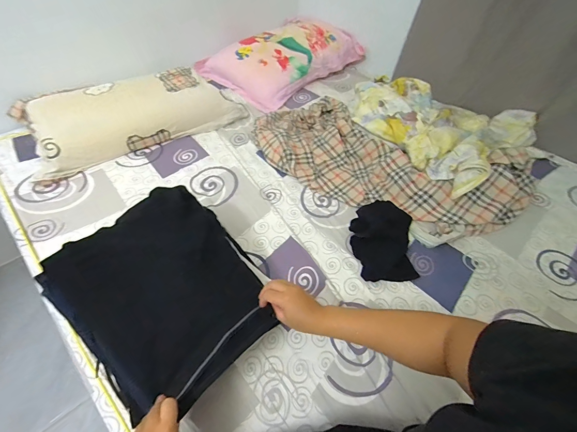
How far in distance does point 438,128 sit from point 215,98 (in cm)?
73.4

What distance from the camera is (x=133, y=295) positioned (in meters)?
0.52

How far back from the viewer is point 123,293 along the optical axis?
1.681 ft

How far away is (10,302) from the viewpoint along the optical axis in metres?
1.12

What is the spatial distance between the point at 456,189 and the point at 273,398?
2.141ft

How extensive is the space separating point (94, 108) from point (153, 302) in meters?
0.76

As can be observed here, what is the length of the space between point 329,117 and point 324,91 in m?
0.33

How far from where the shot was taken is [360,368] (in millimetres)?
553

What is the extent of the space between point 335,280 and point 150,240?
0.40m

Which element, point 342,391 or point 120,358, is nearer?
point 120,358

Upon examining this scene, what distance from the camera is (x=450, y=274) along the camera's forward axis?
2.271ft

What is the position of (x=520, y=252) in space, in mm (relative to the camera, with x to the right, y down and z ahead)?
(585, 93, 741)

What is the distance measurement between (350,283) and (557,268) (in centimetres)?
53.1

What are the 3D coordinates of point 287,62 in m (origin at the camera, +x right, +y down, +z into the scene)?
(-0.003, -0.645, 1.238)

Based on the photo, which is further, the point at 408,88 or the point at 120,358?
the point at 408,88

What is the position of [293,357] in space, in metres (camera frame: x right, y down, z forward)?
(0.009, 0.271, 0.564)

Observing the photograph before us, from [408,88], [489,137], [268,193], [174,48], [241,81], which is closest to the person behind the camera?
[268,193]

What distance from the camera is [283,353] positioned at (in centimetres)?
56.6

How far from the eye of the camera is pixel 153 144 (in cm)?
97.1

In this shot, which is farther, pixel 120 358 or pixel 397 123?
pixel 397 123

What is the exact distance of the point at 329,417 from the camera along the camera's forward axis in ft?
1.69

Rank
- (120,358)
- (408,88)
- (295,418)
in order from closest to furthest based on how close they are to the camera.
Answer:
(120,358), (295,418), (408,88)

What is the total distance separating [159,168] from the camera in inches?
35.16
